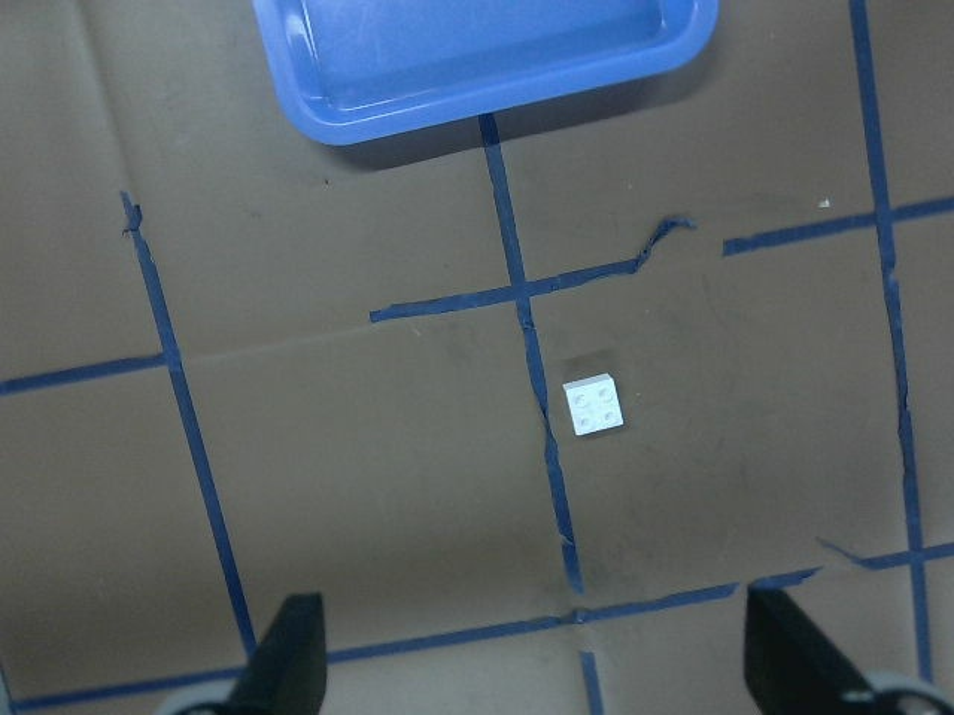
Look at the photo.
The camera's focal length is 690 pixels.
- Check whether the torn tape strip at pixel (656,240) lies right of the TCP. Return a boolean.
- True
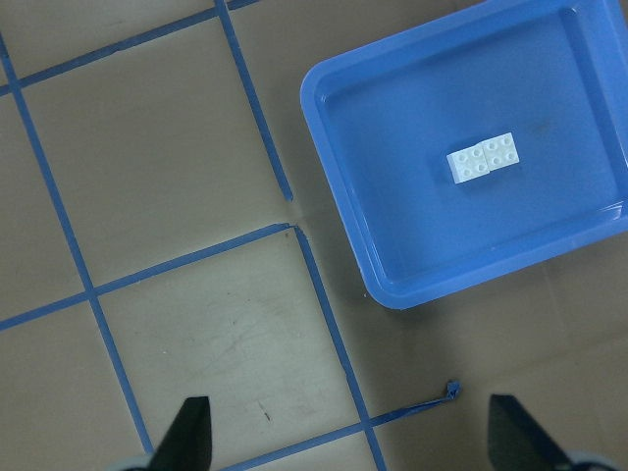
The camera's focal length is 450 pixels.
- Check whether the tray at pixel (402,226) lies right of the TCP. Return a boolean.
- True
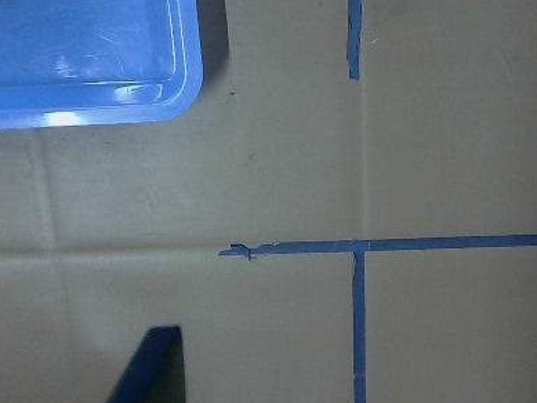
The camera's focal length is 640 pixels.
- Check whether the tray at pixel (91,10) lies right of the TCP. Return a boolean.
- False
